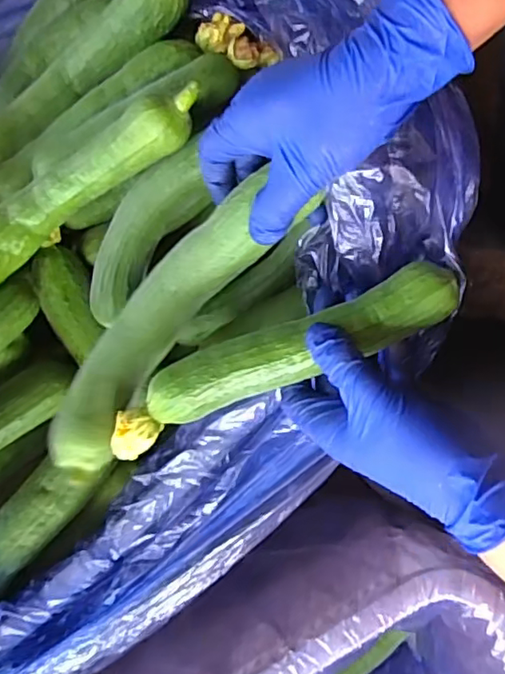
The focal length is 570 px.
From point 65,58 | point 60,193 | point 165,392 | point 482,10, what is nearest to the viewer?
point 482,10

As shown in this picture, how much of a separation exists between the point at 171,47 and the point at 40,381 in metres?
0.263

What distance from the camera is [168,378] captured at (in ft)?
1.136

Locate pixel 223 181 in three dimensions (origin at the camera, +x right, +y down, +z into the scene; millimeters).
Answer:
(-16, -98, 351)

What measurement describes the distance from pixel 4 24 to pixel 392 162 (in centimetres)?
38.4

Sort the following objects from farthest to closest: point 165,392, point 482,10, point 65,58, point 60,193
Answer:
point 65,58, point 60,193, point 165,392, point 482,10

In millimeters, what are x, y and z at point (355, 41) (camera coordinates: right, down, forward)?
(52, -148, 267)

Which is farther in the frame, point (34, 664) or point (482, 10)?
point (34, 664)

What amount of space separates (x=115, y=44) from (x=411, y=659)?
26.86 inches

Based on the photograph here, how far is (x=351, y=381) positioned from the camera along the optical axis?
12.26 inches

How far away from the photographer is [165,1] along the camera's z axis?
0.410 m

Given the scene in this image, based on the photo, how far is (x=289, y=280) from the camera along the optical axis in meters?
0.425

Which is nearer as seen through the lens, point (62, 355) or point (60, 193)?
point (60, 193)

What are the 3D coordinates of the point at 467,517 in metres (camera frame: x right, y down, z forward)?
(0.111, 0.091, 0.286)

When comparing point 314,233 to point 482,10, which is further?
point 314,233

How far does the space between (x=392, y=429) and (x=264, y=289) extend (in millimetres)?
173

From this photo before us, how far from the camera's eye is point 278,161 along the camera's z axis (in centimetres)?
29.7

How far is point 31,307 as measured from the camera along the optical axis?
1.412 ft

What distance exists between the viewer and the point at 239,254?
350 millimetres

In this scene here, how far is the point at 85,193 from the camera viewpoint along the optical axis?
400mm

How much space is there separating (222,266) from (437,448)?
0.547 feet

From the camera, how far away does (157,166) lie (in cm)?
39.0

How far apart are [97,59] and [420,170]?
278 mm
